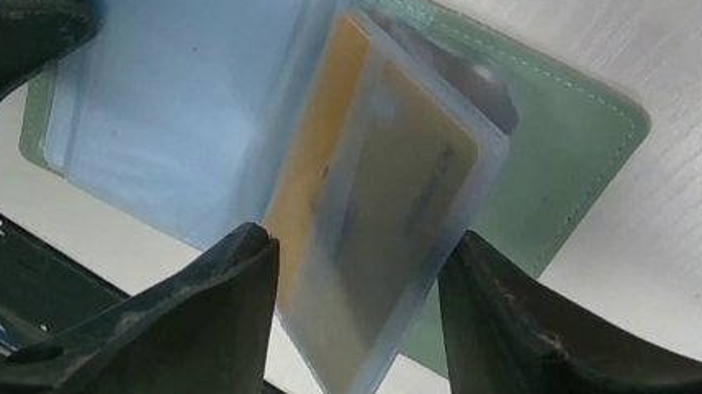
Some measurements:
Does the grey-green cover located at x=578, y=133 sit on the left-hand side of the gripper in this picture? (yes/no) No
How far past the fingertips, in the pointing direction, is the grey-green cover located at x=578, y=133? 0.024m
